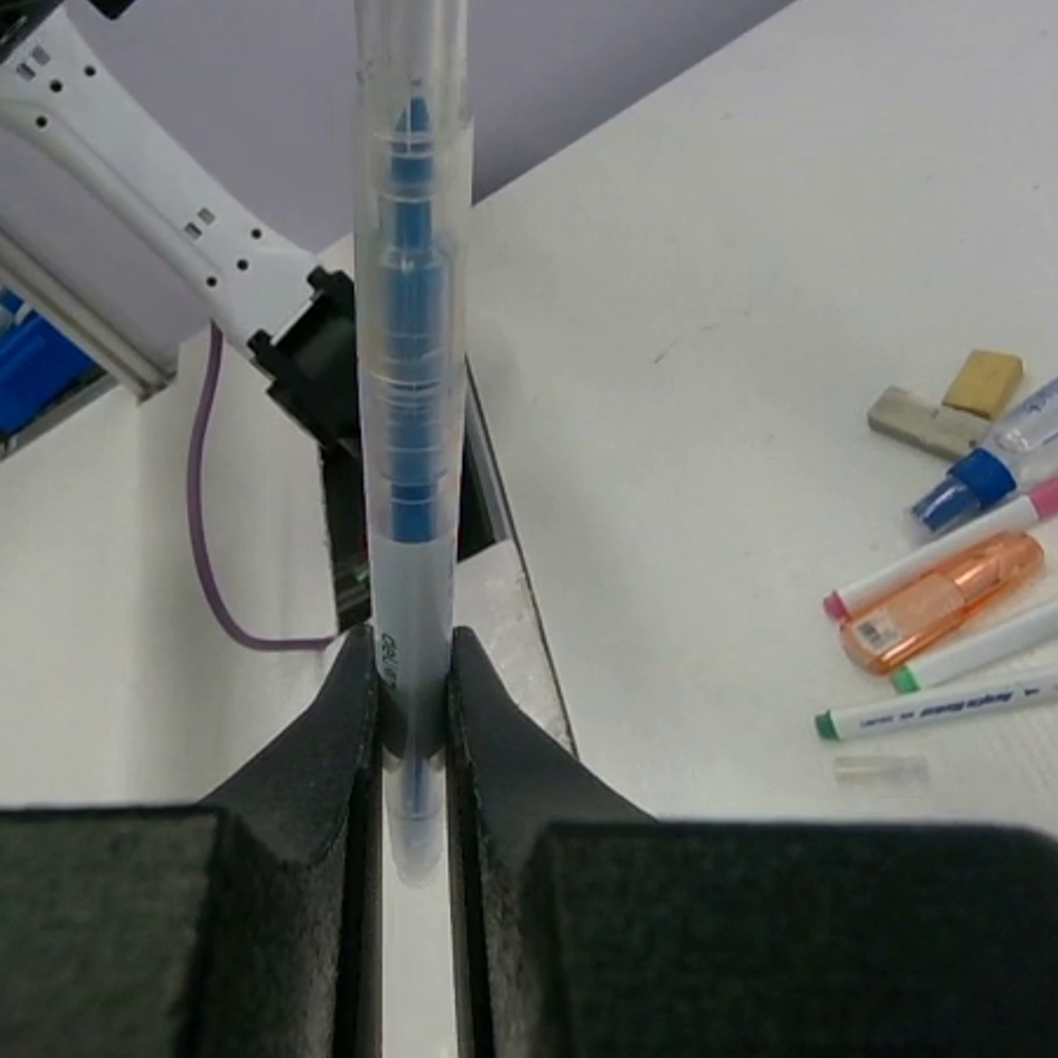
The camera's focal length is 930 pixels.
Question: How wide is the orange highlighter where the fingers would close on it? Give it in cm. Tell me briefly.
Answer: Around 2.5 cm, I'd say.

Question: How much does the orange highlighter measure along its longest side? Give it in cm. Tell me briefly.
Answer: 8.8 cm or so.

